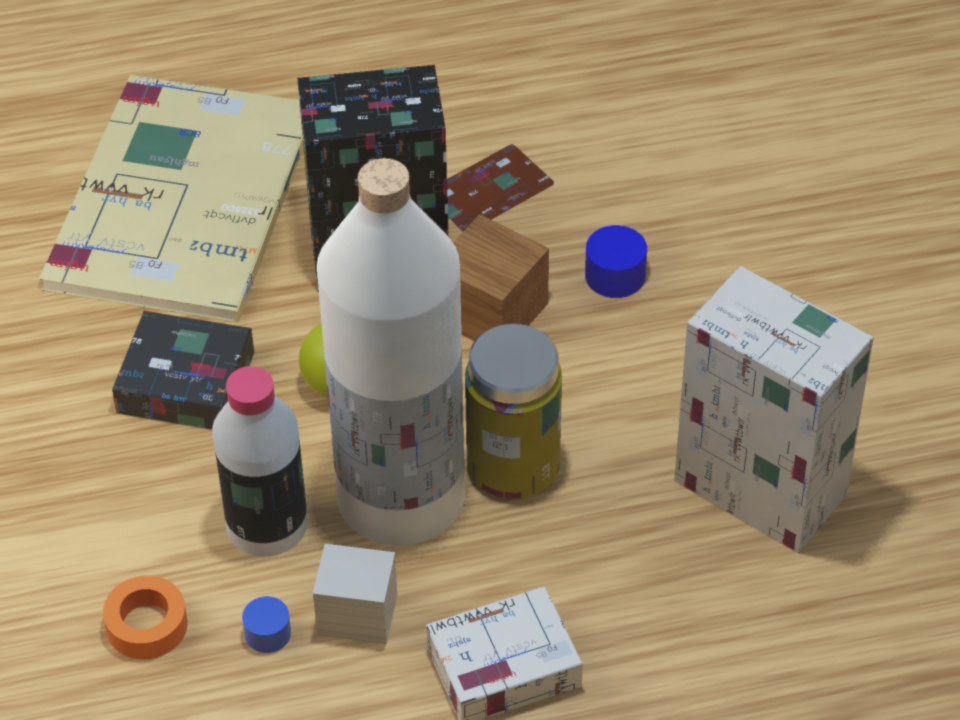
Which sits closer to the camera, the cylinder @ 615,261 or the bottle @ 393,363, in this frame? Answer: the bottle
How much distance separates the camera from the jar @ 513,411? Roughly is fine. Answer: about 1.7m
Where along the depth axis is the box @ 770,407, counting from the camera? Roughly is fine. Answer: about 1.6m
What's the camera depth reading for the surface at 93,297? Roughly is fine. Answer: about 1.8m
